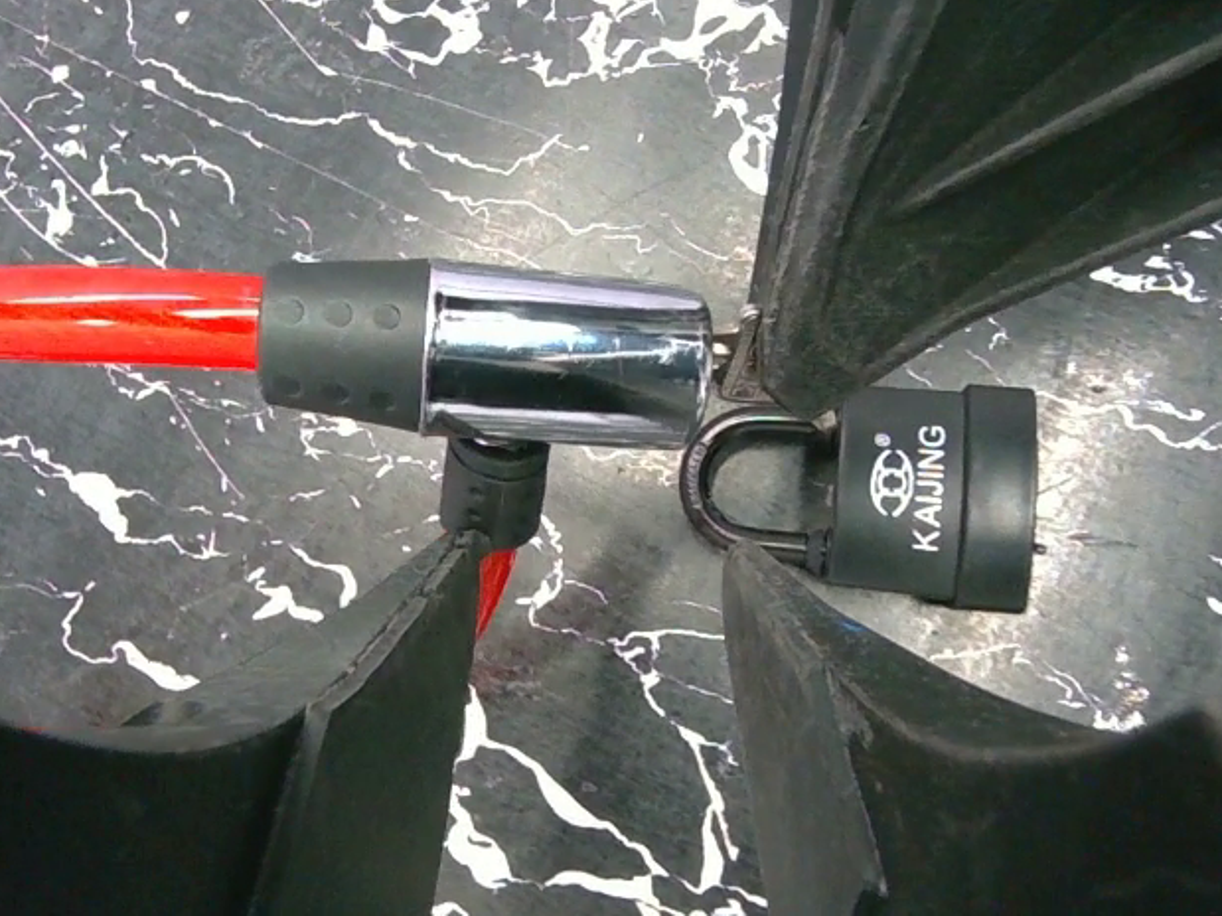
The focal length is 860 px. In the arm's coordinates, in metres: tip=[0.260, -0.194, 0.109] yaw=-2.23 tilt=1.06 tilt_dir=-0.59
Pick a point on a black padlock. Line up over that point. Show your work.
Black padlock: at (924, 539)
Where the gripper would land: (646, 571)
Offset right in the picture ≈ 0.071 m
Offset up in the picture ≈ 0.007 m
Picture right, in the arm's axes = (cos(yaw), sin(yaw)) = (cos(-2.23), sin(-2.23)) = (-0.612, -0.790)
Picture up, in the arm's axes = (-sin(yaw), cos(yaw)) = (0.790, -0.612)
Move = offset right × picture right + offset up × picture up = 0.071 × (-0.612, -0.790) + 0.007 × (0.790, -0.612) = (-0.038, -0.060) m
New position = tip + move = (0.260, -0.194) + (-0.038, -0.060) = (0.222, -0.254) m
Length of the move = √((-0.038)² + (-0.060)²) = 0.071 m
Lined up before the move (within 0.02 m)? 0.071 ≥ 0.02, so no
